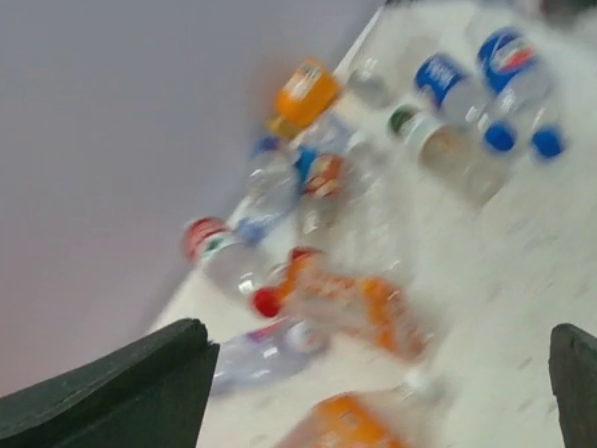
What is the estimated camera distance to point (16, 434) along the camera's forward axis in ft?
0.266

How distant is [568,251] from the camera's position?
18.95 inches

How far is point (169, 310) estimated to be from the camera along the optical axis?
2.636 feet

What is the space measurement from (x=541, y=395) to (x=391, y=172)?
0.323 meters

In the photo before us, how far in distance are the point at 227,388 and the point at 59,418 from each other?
0.566 metres

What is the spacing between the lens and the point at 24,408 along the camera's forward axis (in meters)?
0.093

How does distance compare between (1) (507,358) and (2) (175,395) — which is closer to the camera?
(2) (175,395)

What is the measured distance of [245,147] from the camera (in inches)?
33.96

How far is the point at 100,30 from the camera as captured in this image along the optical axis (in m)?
0.724

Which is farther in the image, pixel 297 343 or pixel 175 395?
pixel 297 343

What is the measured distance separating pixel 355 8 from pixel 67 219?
536 mm

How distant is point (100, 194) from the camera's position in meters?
0.752

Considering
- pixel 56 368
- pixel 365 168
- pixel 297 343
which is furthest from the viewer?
pixel 56 368

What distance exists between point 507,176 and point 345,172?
0.188 meters

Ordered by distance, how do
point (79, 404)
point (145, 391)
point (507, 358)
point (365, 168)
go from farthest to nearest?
point (365, 168)
point (507, 358)
point (145, 391)
point (79, 404)

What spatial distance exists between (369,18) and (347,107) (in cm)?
22.1

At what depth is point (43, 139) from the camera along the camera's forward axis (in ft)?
2.320

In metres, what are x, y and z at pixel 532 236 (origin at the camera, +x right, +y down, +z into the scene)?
(0.219, 0.011, 0.513)

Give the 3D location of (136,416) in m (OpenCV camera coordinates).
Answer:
(-0.030, 0.036, 0.112)

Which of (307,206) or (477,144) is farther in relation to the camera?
(307,206)

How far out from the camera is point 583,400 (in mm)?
110

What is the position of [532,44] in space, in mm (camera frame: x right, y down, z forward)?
(281, -216, 671)

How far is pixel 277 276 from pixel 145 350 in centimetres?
50.8
